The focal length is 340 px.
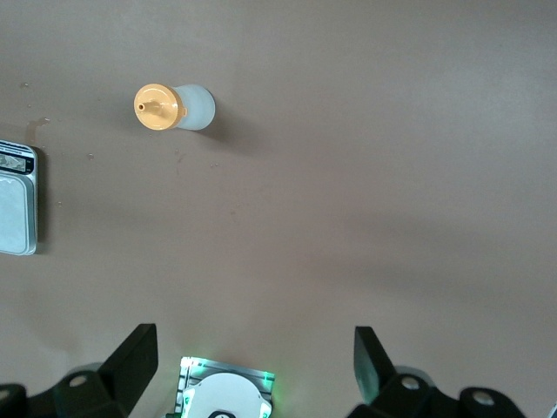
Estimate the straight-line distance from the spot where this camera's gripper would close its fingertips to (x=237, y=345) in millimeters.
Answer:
562

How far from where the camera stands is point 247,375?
27.56 inches

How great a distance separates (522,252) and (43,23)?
884 mm

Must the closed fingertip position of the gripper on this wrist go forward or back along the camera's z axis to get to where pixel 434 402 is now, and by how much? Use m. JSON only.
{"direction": "back", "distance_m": 0.065}

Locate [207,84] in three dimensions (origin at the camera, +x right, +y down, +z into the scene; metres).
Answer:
(-0.117, -0.201, 0.537)

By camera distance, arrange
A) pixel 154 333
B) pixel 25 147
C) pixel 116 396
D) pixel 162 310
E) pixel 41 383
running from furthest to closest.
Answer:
pixel 41 383 > pixel 162 310 > pixel 25 147 > pixel 154 333 > pixel 116 396

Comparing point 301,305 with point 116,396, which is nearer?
point 116,396

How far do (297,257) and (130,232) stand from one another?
12.20 inches

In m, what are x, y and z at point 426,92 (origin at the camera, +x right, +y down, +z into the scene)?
(0.230, -0.185, 0.527)

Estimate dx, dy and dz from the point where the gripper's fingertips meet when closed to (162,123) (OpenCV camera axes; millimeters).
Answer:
(-130, -163, 235)

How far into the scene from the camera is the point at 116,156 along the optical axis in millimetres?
576

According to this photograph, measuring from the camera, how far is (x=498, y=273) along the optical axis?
2.002 feet

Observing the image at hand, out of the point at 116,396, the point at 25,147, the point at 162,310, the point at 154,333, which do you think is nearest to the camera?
the point at 116,396

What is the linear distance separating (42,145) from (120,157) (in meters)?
0.138

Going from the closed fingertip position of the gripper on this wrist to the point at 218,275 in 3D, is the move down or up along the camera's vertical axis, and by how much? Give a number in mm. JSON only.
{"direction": "down", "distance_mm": 63}

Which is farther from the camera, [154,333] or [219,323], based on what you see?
[219,323]

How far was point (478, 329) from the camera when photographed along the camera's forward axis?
0.645 m

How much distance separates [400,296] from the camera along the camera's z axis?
24.87 inches

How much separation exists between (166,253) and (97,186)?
0.170 meters

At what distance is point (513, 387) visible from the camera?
68.2cm

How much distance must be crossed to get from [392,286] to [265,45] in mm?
471

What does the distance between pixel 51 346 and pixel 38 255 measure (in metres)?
0.207

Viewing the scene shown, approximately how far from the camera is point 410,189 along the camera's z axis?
0.573 metres

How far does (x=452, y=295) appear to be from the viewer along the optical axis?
0.627 meters

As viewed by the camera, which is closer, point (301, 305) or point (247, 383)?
point (301, 305)

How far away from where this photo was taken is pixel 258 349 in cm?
67.9

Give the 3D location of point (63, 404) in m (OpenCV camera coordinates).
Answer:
(-0.061, 0.055, 0.095)
